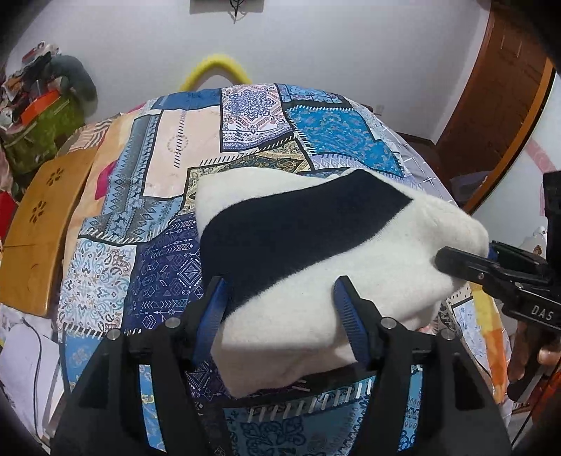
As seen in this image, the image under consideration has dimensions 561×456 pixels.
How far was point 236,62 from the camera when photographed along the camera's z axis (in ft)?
3.362

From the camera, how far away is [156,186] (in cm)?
37.7

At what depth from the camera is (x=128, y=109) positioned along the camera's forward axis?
1.031m

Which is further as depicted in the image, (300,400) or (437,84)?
(437,84)

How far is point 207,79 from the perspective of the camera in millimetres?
1063

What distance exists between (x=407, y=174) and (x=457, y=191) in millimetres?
1430

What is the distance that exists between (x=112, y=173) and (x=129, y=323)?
1.103 ft

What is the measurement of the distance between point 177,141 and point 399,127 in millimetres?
1993

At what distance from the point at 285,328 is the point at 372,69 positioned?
1754 millimetres

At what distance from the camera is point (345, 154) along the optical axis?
1.291 ft

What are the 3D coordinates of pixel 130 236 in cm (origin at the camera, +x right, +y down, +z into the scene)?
(-23.9, 1.6, 28.1)

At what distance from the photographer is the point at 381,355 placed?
60 mm

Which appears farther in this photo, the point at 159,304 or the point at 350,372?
the point at 159,304

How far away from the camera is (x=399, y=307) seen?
11.4cm

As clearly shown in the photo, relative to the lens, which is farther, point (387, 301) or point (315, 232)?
point (315, 232)

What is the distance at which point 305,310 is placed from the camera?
112mm

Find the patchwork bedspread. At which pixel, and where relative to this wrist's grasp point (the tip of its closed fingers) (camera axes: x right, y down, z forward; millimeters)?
(140,245), offset (-211, -6, 142)

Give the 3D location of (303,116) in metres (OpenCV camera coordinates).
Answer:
(0.058, -0.291, 0.520)

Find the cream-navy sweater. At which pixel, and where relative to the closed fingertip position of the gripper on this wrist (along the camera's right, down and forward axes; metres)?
(315,245), offset (0.025, -0.021, 0.021)
